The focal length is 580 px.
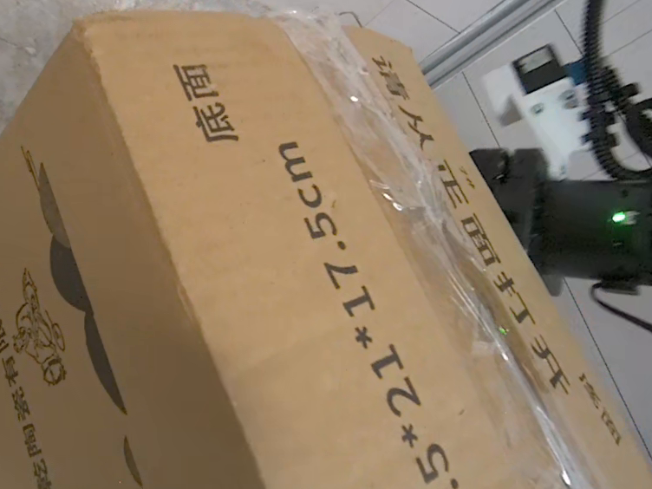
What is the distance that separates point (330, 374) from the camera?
166mm

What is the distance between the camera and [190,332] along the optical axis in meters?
0.14

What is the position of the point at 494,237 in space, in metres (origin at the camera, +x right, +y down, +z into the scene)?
(0.066, -0.003, 0.287)

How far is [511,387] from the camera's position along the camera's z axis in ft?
0.75

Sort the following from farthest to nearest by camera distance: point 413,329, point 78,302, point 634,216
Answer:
point 634,216
point 413,329
point 78,302

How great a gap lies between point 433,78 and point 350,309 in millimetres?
812

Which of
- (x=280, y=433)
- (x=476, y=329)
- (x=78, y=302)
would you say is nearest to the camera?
(x=280, y=433)

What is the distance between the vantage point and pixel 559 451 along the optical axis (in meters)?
0.23

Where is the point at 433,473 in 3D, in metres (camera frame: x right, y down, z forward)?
(0.025, 0.057, 0.178)

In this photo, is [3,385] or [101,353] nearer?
[101,353]

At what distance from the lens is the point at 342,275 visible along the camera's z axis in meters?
0.18

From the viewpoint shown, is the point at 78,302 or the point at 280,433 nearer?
the point at 280,433

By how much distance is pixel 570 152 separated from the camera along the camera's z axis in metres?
0.44

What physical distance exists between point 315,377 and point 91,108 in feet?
0.30

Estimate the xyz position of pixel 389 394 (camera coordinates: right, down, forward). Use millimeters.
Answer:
(15, 39, 178)

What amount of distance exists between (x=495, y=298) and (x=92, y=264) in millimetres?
157

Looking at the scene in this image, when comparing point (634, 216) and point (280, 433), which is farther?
point (634, 216)

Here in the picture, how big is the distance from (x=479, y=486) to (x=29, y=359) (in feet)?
0.47

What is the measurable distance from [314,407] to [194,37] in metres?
0.11

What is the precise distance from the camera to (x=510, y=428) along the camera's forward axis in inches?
8.51

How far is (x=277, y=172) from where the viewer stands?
183mm

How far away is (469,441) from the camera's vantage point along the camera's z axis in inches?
7.67

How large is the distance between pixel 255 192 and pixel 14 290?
0.316 ft
